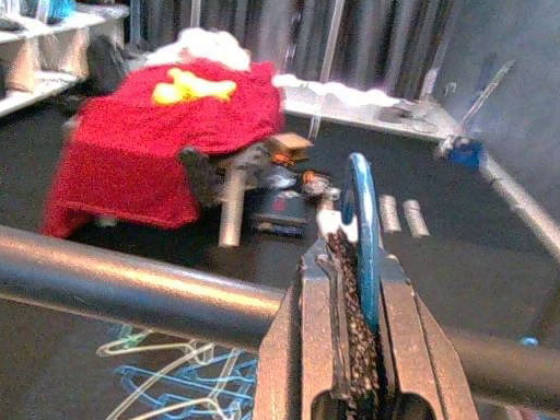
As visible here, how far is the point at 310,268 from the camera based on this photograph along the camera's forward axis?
0.091 meters

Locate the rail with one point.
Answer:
(144, 289)

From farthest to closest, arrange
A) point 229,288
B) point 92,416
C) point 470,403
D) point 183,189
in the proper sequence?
point 183,189
point 92,416
point 229,288
point 470,403

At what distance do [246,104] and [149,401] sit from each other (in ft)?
2.955

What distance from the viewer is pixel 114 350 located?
1.103 m

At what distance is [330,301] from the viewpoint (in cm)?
8.1

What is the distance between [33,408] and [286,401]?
1.094 metres

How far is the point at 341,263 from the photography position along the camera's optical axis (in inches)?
3.66

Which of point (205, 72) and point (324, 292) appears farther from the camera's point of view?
point (205, 72)

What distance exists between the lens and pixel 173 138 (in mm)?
1249

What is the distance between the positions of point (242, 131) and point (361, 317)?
1.279m

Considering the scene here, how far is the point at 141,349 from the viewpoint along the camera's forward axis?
3.667ft

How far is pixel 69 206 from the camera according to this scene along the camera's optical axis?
1.266 meters

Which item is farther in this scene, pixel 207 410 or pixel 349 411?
pixel 207 410

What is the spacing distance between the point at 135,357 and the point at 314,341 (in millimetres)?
1132

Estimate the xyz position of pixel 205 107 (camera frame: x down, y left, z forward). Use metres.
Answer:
(-0.296, 0.216, 1.297)

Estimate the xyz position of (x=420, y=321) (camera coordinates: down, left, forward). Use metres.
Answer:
(0.019, -0.024, 0.077)

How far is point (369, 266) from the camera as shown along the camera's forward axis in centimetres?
8.7
